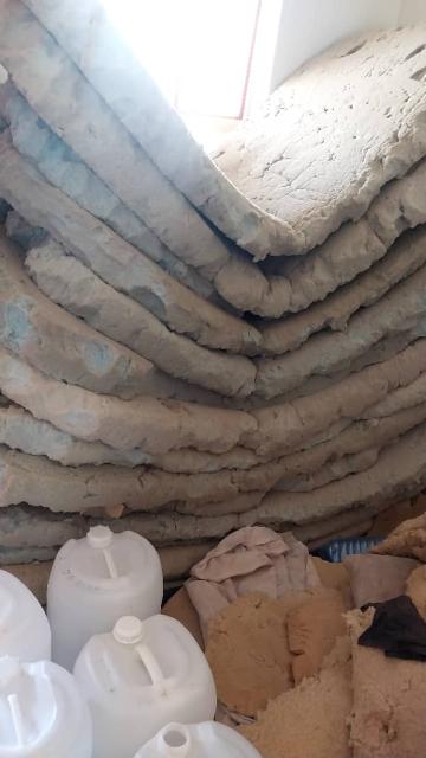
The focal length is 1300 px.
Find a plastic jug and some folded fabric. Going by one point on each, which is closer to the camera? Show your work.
Plastic jug: pixel (99, 588), depth ≈ 311.6 cm
Folded fabric: pixel (250, 570), depth ≈ 346.6 cm
Comparison: 311.6 < 346.6
Closer: plastic jug
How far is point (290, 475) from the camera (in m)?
3.61
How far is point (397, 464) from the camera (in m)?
3.79
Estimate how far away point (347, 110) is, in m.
3.65
